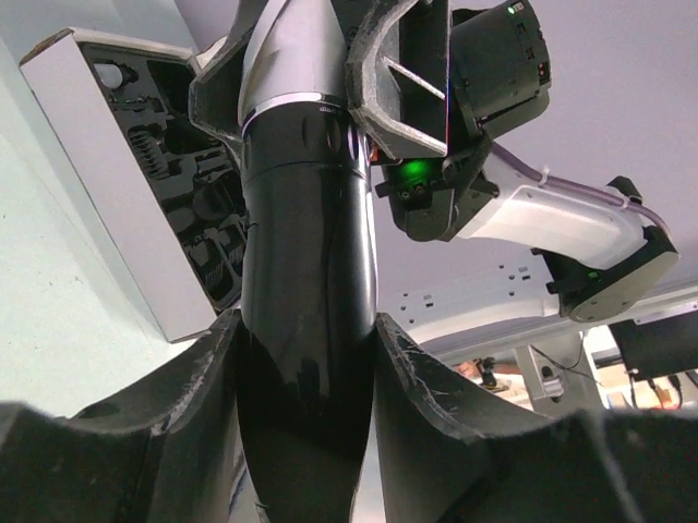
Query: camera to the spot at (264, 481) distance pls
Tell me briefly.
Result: Roughly 4.6in from the viewpoint.
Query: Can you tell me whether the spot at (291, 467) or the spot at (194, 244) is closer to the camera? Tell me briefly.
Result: The spot at (291, 467) is nearer the lens.
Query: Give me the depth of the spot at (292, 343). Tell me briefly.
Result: Maybe 4.7in.
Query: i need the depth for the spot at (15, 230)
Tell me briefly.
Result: It's roughly 12.4in from the lens.
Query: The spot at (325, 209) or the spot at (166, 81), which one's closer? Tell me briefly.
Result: the spot at (325, 209)
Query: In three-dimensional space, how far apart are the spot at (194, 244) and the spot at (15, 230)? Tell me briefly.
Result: approx 5.8in
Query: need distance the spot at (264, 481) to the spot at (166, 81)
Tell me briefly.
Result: I get 18.5in.
